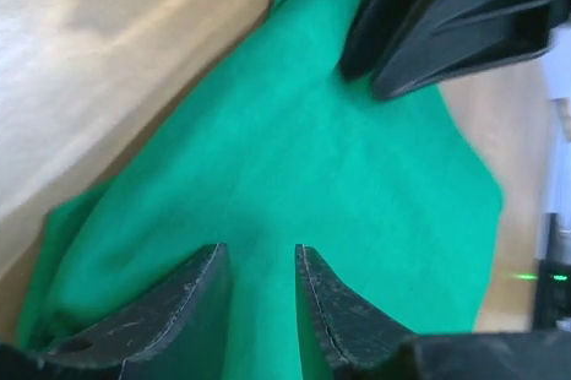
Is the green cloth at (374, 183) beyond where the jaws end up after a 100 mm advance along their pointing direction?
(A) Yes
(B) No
B
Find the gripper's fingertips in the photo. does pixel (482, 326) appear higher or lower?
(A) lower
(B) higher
A
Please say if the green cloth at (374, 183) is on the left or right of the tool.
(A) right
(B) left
A
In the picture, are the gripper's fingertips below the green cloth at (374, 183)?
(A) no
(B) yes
B
